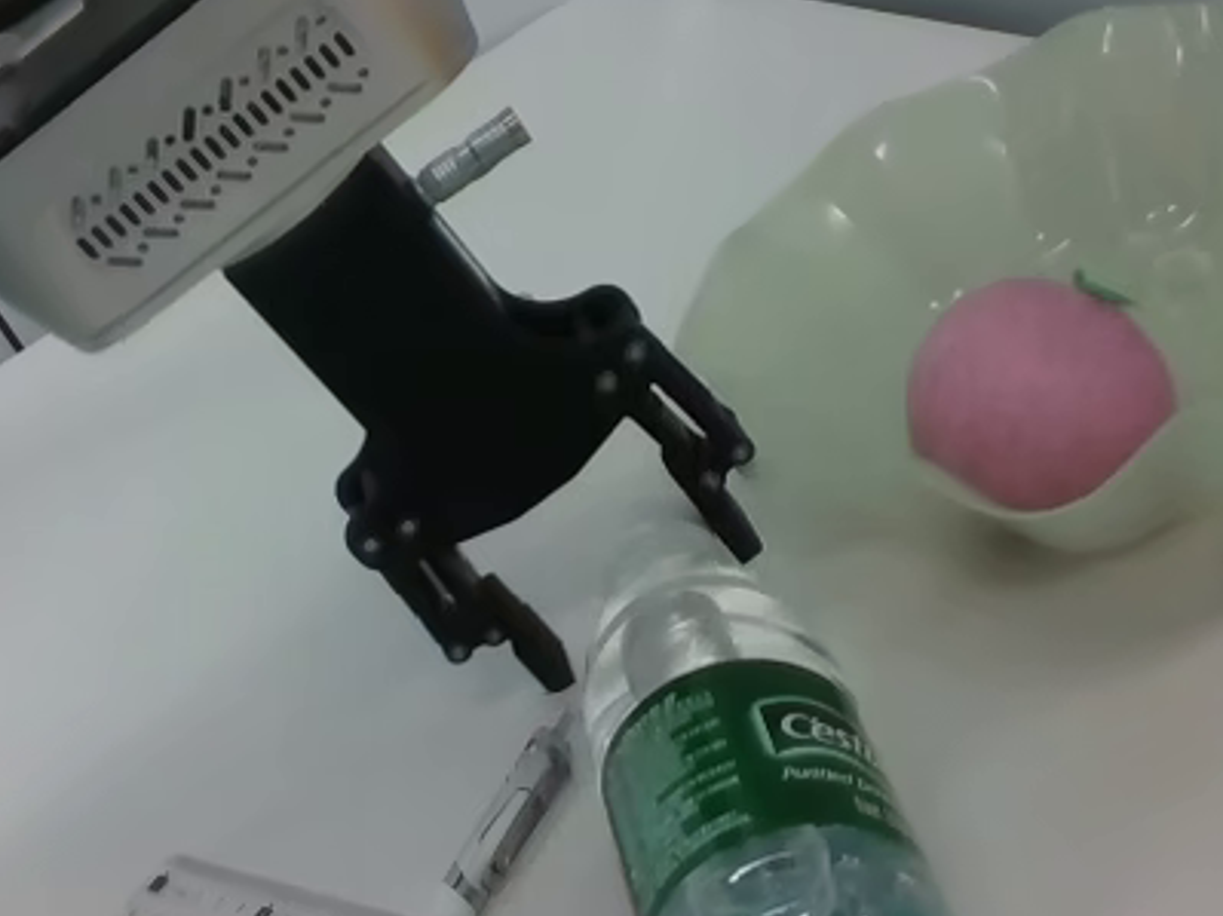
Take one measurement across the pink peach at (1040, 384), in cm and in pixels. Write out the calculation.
Physical size ≈ 5.7 cm
Opposite edges: (950, 475), (1119, 306)
Apparent size = √((1119 - 950)² + (475 - 306)²) = 239 px
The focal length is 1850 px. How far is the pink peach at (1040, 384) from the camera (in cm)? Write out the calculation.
Depth = focal length × physical size / apparent size = 1850 × 5.7 / 239 = 44.1 cm
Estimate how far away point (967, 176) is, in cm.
55.6
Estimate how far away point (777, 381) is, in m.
0.499
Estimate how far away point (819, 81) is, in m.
0.740
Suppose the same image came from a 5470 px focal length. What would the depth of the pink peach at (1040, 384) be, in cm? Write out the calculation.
Depth = focal length × physical size / apparent size = 5470 × 5.7 / 239 = 130.5 cm
